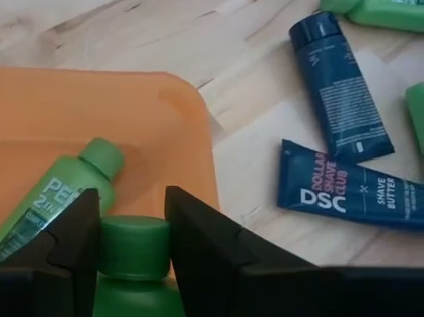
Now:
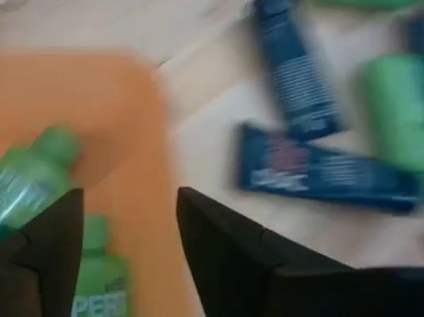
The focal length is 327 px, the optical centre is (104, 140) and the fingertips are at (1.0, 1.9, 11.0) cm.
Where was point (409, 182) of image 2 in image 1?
out of view
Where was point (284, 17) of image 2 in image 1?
[328, 40]
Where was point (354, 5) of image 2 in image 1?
[401, 29]
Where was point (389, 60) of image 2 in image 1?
out of view
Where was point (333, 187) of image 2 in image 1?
[371, 209]
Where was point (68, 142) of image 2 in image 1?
[112, 155]
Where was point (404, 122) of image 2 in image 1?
out of view
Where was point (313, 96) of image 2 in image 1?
[358, 119]
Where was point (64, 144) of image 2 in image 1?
[108, 156]
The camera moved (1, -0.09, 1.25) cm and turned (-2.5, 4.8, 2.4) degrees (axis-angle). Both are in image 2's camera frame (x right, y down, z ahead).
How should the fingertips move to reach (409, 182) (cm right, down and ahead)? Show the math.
In image 1: out of view, so can't triangulate
Depth by eye ≈ 18.7 cm
Right of the camera ≈ 17.7 cm
Down from the camera ≈ 2.4 cm
Offset = (right, down, depth) − fingertips = (17.7, 2.4, 18.7) − (1.0, 1.9, 11.0) = (16.7, 0.5, 7.7) cm
Between the fingers? no
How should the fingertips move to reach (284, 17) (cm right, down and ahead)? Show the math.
In image 1: (328, 40)
Lens distortion: small
With the camera's turn undone = (328, 40) rotated by (2.5, -4.8, -2.4) degrees = (288, 21)
Shift in x = 288 − 284 = 4 px, too small to triangulate
Depth by eye ≈ 21.2 cm
Right of the camera ≈ 11.8 cm
Down from the camera ≈ -8.1 cm
Offset = (right, down, depth) − fingertips = (11.8, -8.1, 21.2) − (1.0, 1.9, 11.0) = (10.8, -10.0, 10.2) cm
Between the fingers? no
